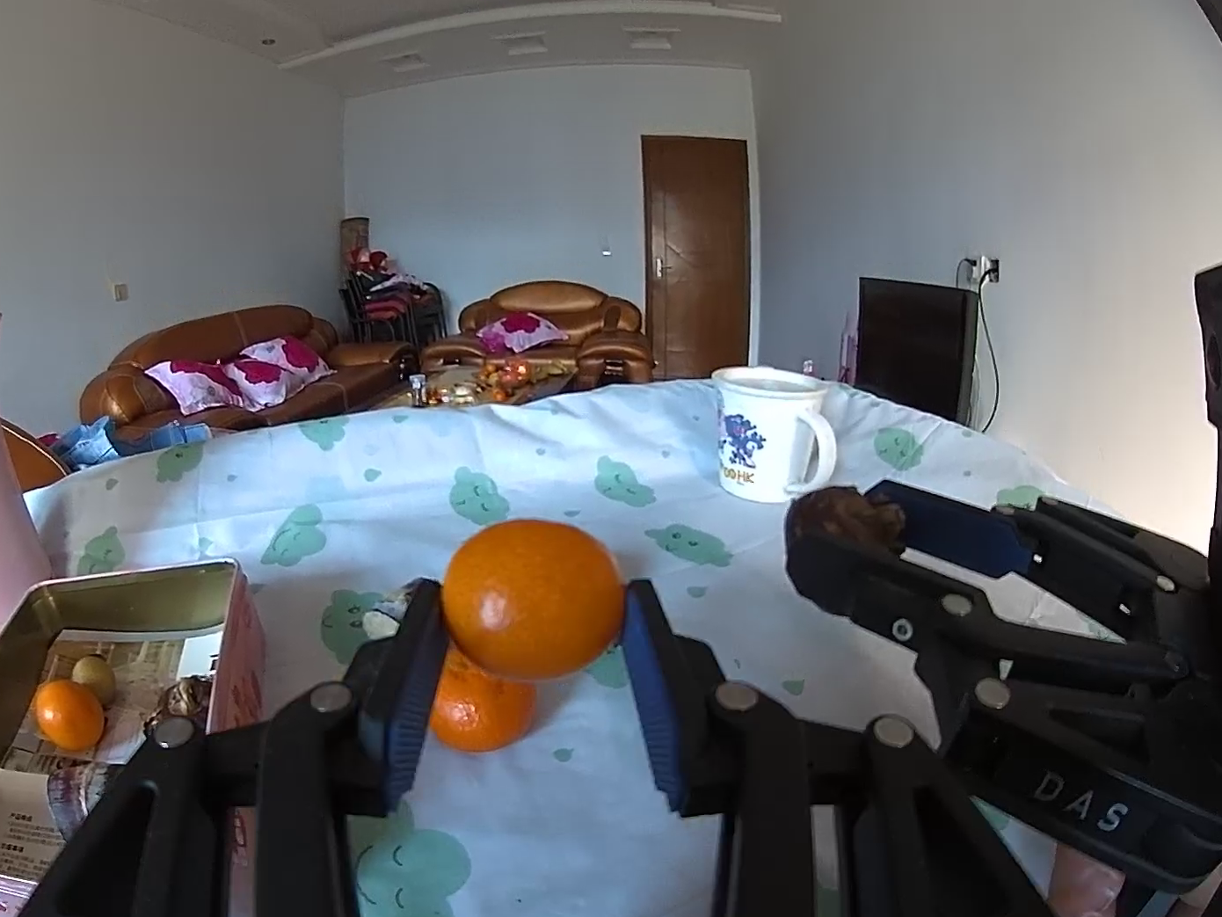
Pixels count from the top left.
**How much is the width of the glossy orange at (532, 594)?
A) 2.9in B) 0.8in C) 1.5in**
C

